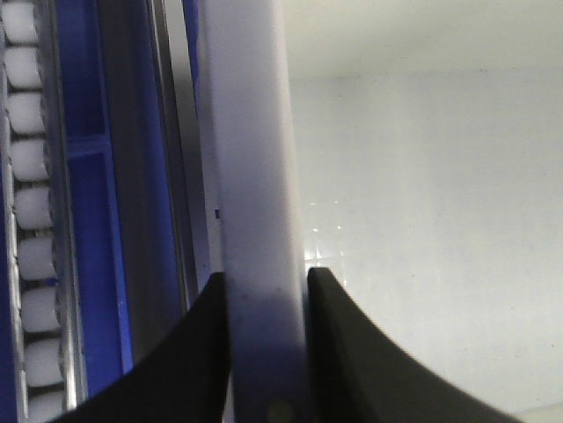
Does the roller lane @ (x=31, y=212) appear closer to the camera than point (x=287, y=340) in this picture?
No.
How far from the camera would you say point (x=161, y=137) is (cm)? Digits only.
30.5
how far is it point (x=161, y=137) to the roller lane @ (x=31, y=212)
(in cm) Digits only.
10.0
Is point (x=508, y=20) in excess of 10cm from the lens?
Yes.
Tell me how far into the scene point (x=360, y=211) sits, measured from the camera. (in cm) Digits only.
30.9
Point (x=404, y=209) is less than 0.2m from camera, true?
No.
